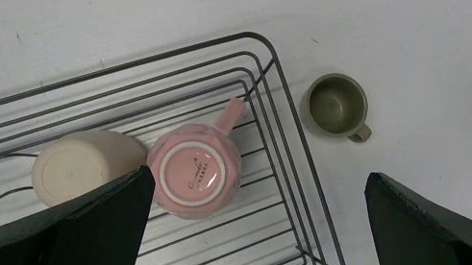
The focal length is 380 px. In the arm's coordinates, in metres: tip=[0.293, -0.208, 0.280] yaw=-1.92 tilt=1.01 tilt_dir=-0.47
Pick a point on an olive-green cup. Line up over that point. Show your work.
Olive-green cup: at (334, 105)
Going straight down, the gripper lands at: (233, 179)
Gap right in the picture ≈ 0.121 m
Gap up in the picture ≈ 0.085 m
Picture right, in the arm's axes = (cos(yaw), sin(yaw)) = (cos(-1.92), sin(-1.92)) = (-0.342, -0.940)
Picture up, in the arm's axes = (-sin(yaw), cos(yaw)) = (0.940, -0.342)
Move = gap right · picture right + gap up · picture up = 0.121 · (-0.342, -0.940) + 0.085 · (0.940, -0.342) = (0.039, -0.143) m
Target = tip + move = (0.293, -0.208) + (0.039, -0.143) = (0.332, -0.351) m
Distance to move = √(0.039² + (-0.143)²) = 0.148 m
Lined up before moving (within 0.02 m)? 0.148 ≥ 0.02, so no
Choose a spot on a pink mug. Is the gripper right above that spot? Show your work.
Pink mug: at (192, 160)
Going straight down, the gripper lands at: (233, 179)
Gap right in the picture ≈ -0.030 m
Gap up in the picture ≈ 0.013 m
Picture right, in the arm's axes = (cos(yaw), sin(yaw)) = (cos(-1.92), sin(-1.92)) = (-0.342, -0.940)
Picture up, in the arm's axes = (-sin(yaw), cos(yaw)) = (0.940, -0.342)
Move = gap right · picture right + gap up · picture up = -0.030 · (-0.342, -0.940) + 0.013 · (0.940, -0.342) = (0.022, 0.024) m
Target = tip + move = (0.293, -0.208) + (0.022, 0.024) = (0.315, -0.184) m
Distance to move = √(0.022² + 0.024²) = 0.033 m
Lined up (within 0.02 m)? 0.033 ≥ 0.02, so no
